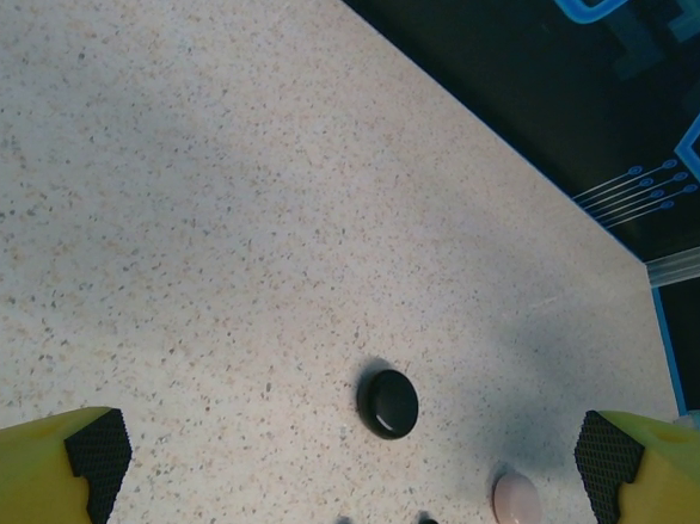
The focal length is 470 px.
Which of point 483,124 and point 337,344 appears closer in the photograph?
point 337,344

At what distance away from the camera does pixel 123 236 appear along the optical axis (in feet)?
0.86

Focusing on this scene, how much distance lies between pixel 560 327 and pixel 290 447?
0.40 metres

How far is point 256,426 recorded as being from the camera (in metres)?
0.28

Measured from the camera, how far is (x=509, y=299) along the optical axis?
0.51 meters

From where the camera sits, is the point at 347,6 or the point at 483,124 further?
the point at 483,124

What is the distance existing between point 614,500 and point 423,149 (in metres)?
0.44

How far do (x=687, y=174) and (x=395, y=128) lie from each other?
49.3 cm

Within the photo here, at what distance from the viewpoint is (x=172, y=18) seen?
335mm

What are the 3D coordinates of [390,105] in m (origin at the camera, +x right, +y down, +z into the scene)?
(0.041, -0.161, 0.479)

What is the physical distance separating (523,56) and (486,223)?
20.7 centimetres

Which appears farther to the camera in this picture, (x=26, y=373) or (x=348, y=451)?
(x=348, y=451)

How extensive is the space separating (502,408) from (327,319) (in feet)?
0.69

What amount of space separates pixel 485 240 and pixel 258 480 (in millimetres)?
352

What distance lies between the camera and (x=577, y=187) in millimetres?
732

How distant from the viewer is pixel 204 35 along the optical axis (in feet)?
1.15

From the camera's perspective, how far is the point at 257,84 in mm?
369

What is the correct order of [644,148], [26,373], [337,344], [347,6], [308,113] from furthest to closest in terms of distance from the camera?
[644,148] > [347,6] > [308,113] > [337,344] > [26,373]

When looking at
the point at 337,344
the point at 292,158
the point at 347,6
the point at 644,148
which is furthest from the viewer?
the point at 644,148

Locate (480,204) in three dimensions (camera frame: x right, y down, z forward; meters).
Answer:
(0.149, -0.065, 0.532)

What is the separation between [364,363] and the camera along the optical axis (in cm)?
34.6

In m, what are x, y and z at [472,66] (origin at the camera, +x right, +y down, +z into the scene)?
(0.150, -0.240, 0.568)

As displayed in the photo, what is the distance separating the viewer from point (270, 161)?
0.35 m
